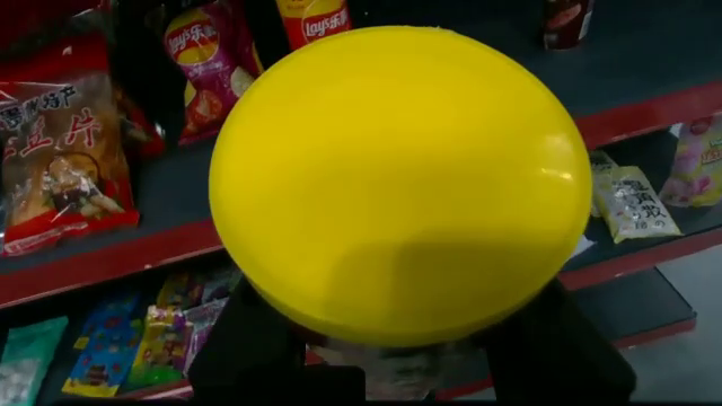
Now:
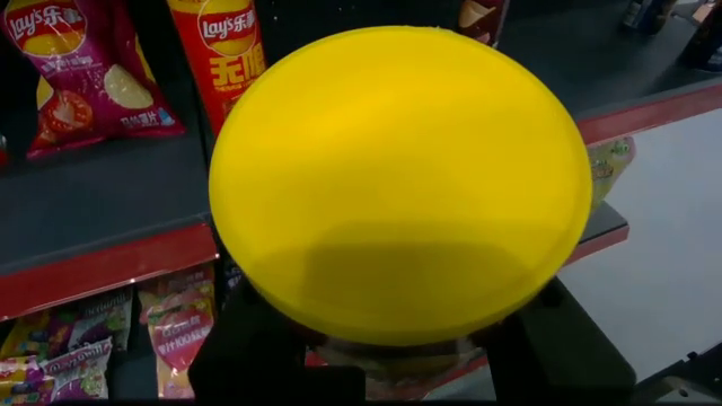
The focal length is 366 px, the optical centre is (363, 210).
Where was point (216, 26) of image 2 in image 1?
[315, 26]
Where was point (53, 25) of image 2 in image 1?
[197, 40]
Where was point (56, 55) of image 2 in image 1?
[199, 63]
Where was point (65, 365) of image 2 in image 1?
[201, 315]
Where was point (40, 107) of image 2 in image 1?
[186, 105]
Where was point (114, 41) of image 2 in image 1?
[237, 48]
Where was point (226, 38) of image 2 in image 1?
[323, 35]
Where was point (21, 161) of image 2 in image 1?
[175, 147]
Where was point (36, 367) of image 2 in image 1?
[180, 314]
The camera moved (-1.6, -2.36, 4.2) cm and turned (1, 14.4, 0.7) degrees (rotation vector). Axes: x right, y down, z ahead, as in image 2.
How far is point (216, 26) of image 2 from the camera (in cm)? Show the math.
Match in image 1: (315, 26)
Lens distortion: small
Corrected for the turn = (315, 26) rotated by (-1, -14.4, -0.7) degrees = (215, 23)
Disparity in y = 23 - 26 = -3 px, too small to triangulate
Estimated depth ≈ 27.7 cm
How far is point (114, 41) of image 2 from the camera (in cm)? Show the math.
Match in image 1: (237, 48)
Lens distortion: small
Corrected for the turn = (237, 48) rotated by (-1, -14.4, -0.7) degrees = (121, 37)
Disparity in x = 121 - 114 = 7 px, too small to triangulate
Estimated depth ≈ 41.3 cm
